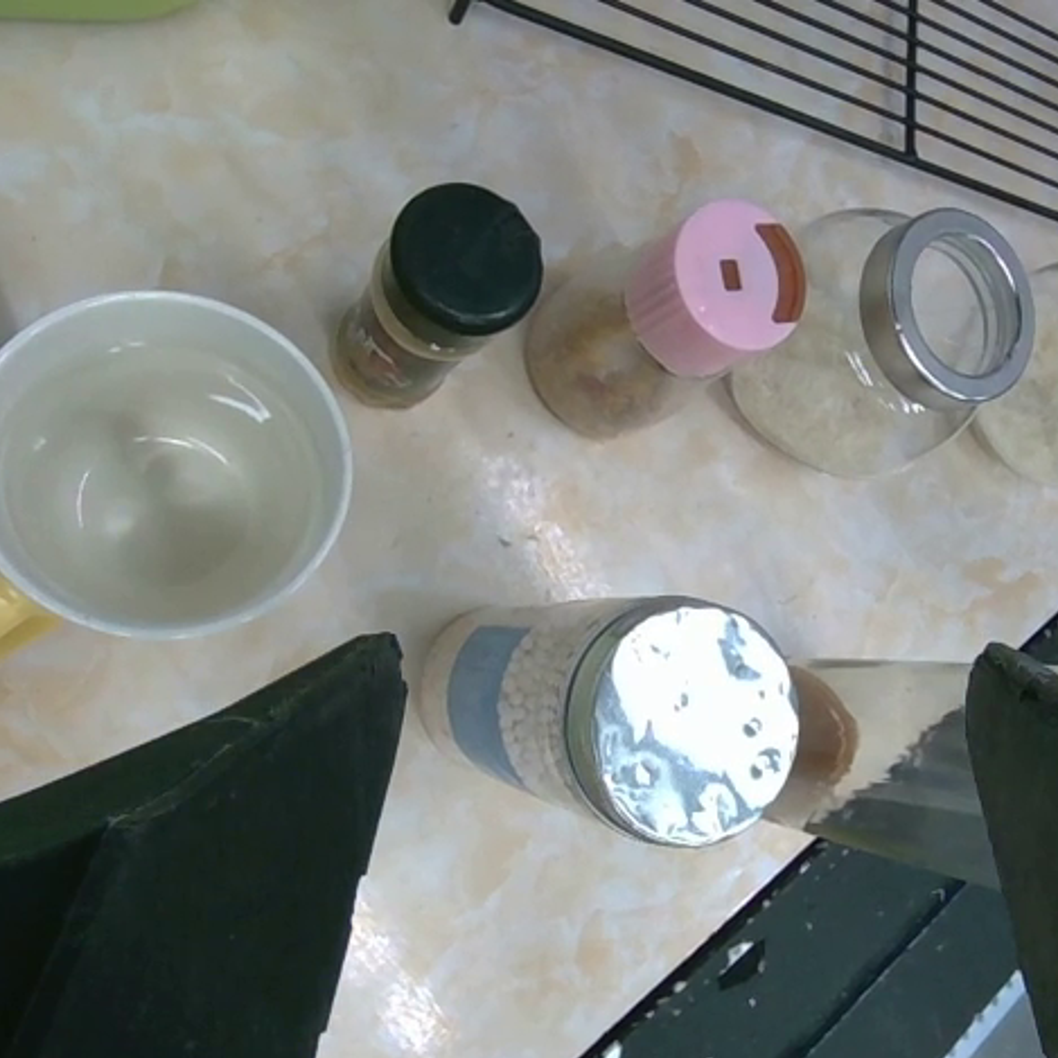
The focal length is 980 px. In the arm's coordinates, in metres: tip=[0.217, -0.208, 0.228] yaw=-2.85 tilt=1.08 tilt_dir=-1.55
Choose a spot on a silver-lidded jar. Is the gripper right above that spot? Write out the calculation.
Silver-lidded jar: pixel (607, 700)
Where the gripper would land: (394, 676)
Offset right in the picture ≈ 0.017 m
Offset up in the picture ≈ -0.005 m
Picture right, in the arm's axes = (cos(yaw), sin(yaw)) = (cos(-2.85), sin(-2.85)) = (-0.958, -0.287)
Picture up, in the arm's axes = (-sin(yaw), cos(yaw)) = (0.287, -0.958)
Move = offset right × picture right + offset up × picture up = 0.017 × (-0.958, -0.287) + (-0.005) × (0.287, -0.958) = (-0.018, 0.000) m
Target = tip + move = (0.217, -0.208) + (-0.018, 0.000) = (0.199, -0.208) m
Length of the move = √((-0.018)² + 0.000²) = 0.018 m
Lined up (within 0.02 m)? 0.018 < 0.02, so yes
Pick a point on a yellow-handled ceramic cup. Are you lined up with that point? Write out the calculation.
Yellow-handled ceramic cup: pixel (150, 438)
Where the gripper would land: (394, 676)
Offset right in the picture ≈ -0.081 m
Offset up in the picture ≈ 0.073 m
Picture right, in the arm's axes = (cos(yaw), sin(yaw)) = (cos(-2.85), sin(-2.85)) = (-0.958, -0.287)
Picture up, in the arm's axes = (-sin(yaw), cos(yaw)) = (0.287, -0.958)
Move = offset right × picture right + offset up × picture up = -0.081 × (-0.958, -0.287) + 0.073 × (0.287, -0.958) = (0.099, -0.047) m
Target = tip + move = (0.217, -0.208) + (0.099, -0.047) = (0.316, -0.255) m
Length of the move = √(0.099² + (-0.047)²) = 0.110 m
Lined up (within 0.02 m)? 0.110 ≥ 0.02, so no
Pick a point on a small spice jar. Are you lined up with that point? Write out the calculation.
Small spice jar: pixel (456, 269)
Where the gripper would land: (394, 676)
Offset right in the picture ≈ -0.010 m (measured parallel to the ground, though from here the point appears right of the landing spot)
Offset up in the picture ≈ 0.104 m
Picture right, in the arm's axes = (cos(yaw), sin(yaw)) = (cos(-2.85), sin(-2.85)) = (-0.958, -0.287)
Picture up, in the arm's axes = (-sin(yaw), cos(yaw)) = (0.287, -0.958)
Move = offset right × picture right + offset up × picture up = -0.010 × (-0.958, -0.287) + 0.104 × (0.287, -0.958) = (0.039, -0.097) m
Target = tip + move = (0.217, -0.208) + (0.039, -0.097) = (0.256, -0.305) m
Length of the move = √(0.039² + (-0.097)²) = 0.105 m
Lined up (within 0.02 m)? 0.105 ≥ 0.02, so no
